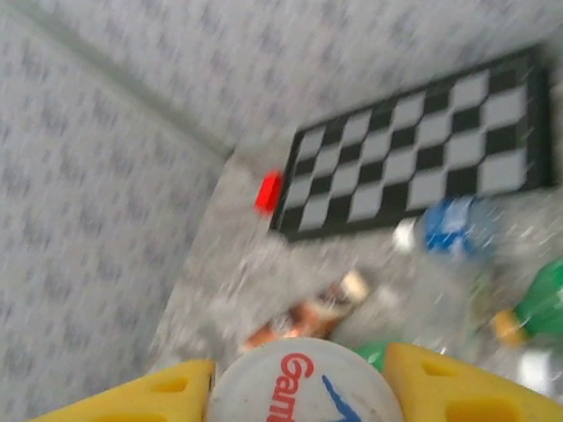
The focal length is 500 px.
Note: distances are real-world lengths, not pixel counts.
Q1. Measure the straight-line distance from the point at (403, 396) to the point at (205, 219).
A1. 33.3 in

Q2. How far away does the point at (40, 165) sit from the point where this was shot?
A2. 30.8 in

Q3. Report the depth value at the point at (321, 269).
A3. 25.3 in

